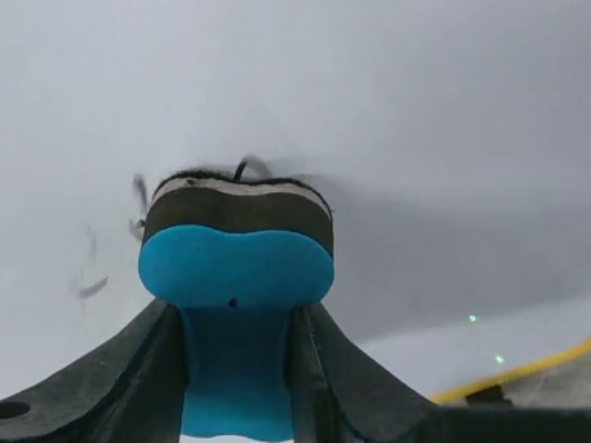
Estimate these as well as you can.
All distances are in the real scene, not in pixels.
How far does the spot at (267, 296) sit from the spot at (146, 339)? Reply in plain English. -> Estimated: 2.5 cm.
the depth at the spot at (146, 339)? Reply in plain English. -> Roughly 10.5 cm.
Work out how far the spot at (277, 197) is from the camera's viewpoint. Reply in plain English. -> The depth is 12.1 cm.
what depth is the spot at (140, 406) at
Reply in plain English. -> About 8.6 cm.
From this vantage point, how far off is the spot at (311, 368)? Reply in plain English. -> Its depth is about 9.5 cm.
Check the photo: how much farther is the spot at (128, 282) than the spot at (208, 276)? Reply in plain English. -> Roughly 4.3 cm farther from the camera.
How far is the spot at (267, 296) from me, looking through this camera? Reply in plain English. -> About 11.7 cm.
